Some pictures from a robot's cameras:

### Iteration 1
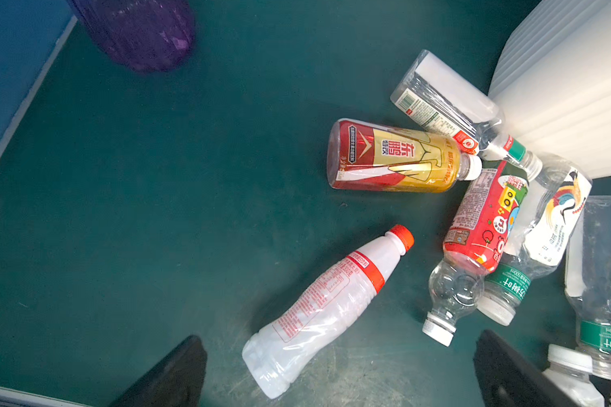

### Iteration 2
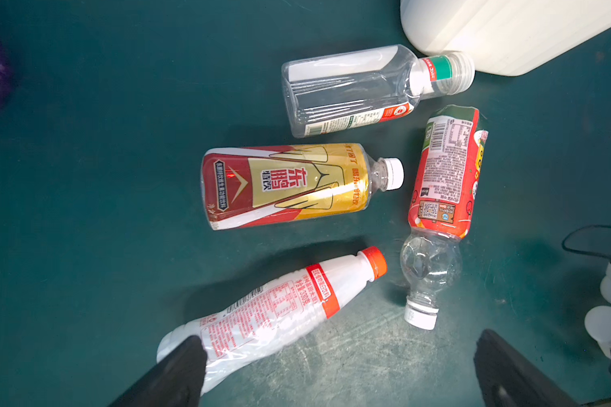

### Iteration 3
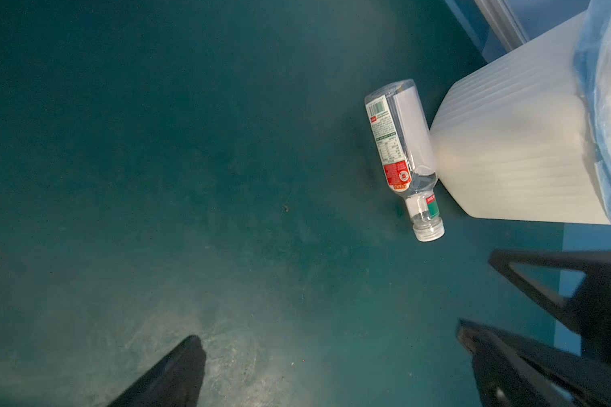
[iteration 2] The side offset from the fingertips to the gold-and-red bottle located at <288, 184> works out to 4 cm left.
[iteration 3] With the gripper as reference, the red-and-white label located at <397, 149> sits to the right.
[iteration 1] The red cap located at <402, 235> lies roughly 23 cm from the fingertips.
